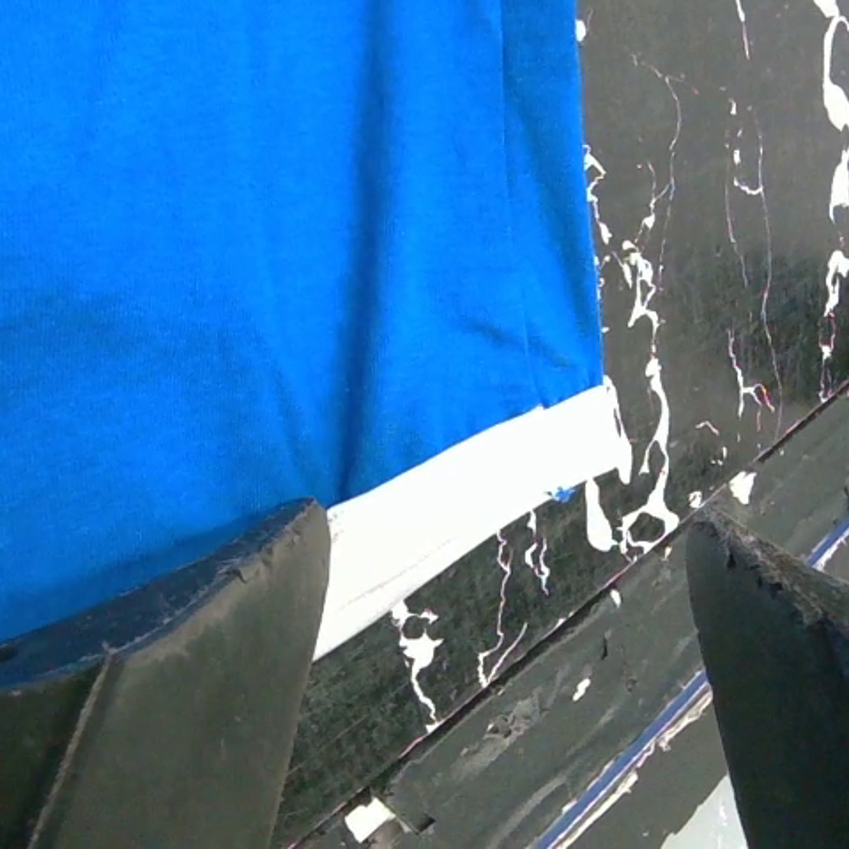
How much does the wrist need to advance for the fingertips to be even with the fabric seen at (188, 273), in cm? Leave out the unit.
1.6

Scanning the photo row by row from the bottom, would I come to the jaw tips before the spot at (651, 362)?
Yes.

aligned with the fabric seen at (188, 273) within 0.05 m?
No.

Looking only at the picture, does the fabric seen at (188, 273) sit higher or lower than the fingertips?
Higher.

